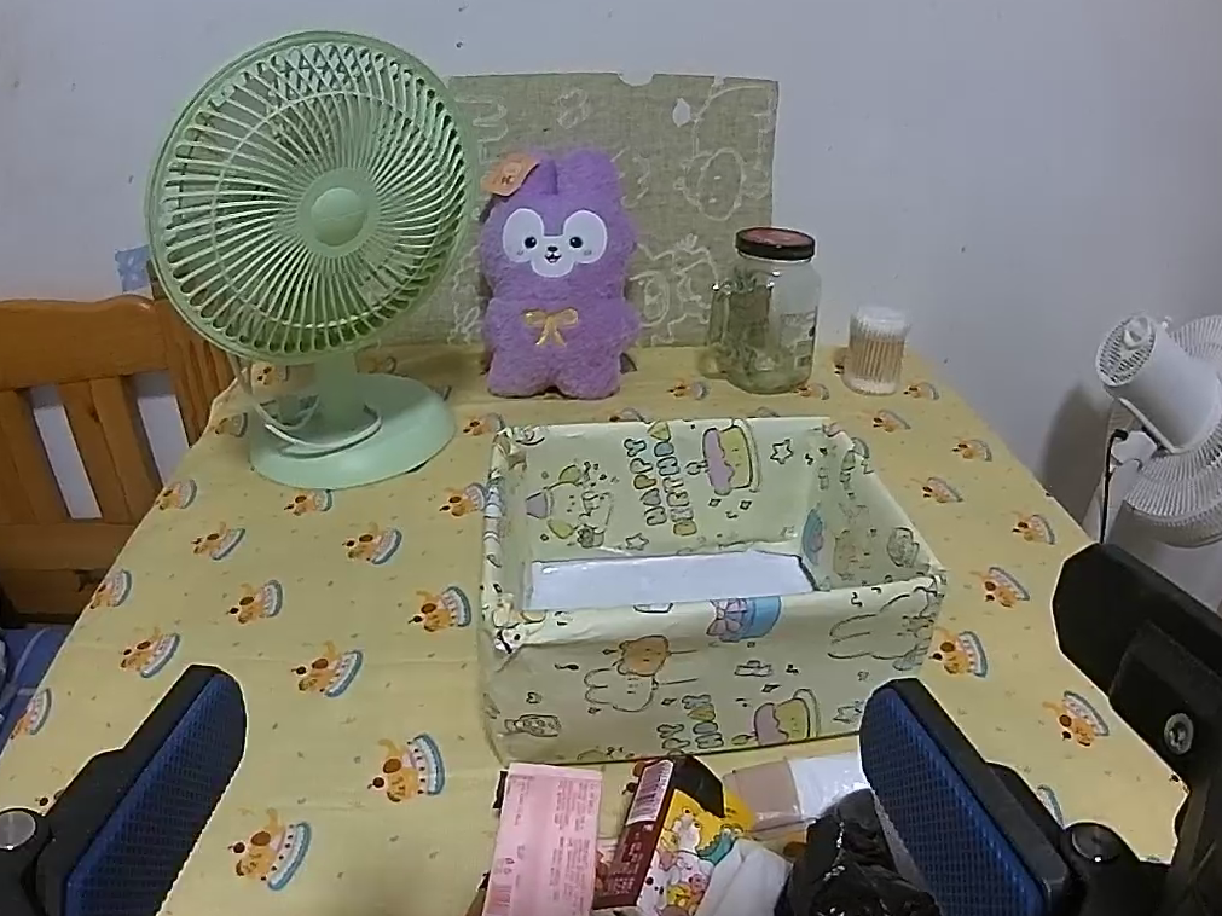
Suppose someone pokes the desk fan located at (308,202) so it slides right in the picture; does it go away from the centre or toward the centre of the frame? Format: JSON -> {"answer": "toward the centre"}
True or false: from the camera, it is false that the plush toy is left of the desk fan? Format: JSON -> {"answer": "true"}
